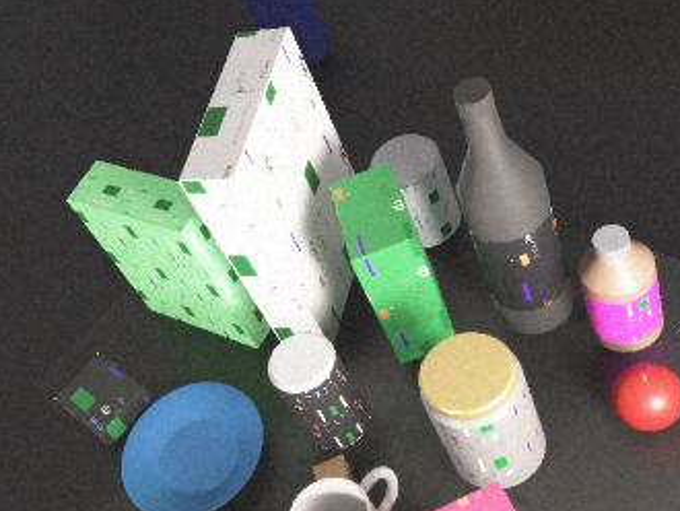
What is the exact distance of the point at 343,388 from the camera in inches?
39.86

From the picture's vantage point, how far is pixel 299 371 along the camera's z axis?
3.248 ft

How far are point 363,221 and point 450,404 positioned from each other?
200 mm

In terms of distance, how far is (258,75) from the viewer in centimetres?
101.2

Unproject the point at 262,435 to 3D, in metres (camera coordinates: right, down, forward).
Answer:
(-0.078, 0.183, 1.080)

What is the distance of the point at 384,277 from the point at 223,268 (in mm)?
182

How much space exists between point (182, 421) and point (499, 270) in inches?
14.89

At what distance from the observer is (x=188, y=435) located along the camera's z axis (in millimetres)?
1131

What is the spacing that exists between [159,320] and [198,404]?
15.0 cm

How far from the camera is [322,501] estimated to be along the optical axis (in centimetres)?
96.7

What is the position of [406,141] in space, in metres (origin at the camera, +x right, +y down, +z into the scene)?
(0.069, -0.119, 1.146)

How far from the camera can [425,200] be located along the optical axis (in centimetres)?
113.3

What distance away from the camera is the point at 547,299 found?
1.047 metres

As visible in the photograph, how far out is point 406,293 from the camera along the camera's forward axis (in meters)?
1.028
